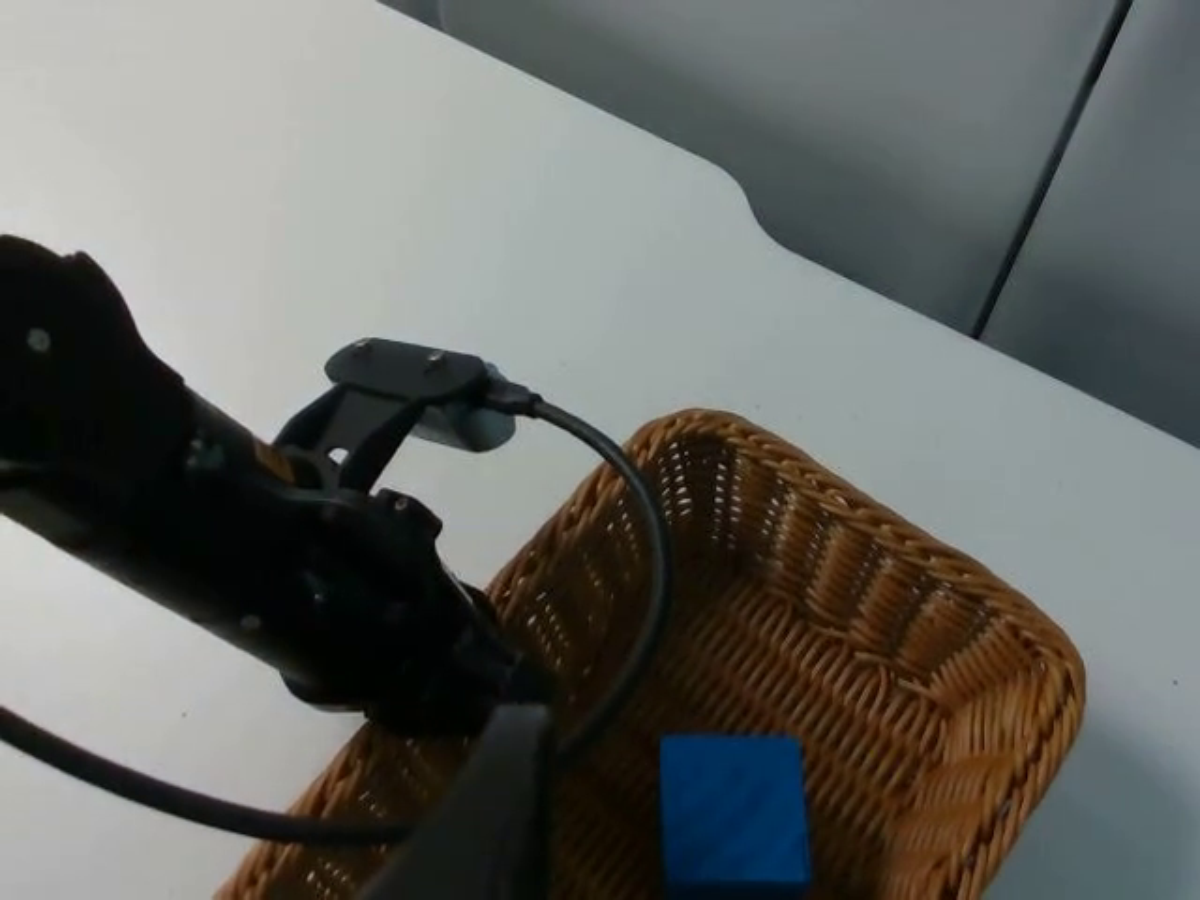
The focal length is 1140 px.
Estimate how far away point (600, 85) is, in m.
0.661
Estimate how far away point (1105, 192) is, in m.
0.497
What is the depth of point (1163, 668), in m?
0.461
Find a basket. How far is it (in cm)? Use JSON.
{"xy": [975, 640], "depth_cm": 41.3}
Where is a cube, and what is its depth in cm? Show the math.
Pixel: (735, 812)
Edge pixels: (660, 817), (809, 817)
Apparent size = 809 − 660 = 149 px
Actual size ≈ 4.7 cm
Distance = focal length × actual size ÷ apparent size = 1140 × 4.7 ÷ 149 = 36.0 cm
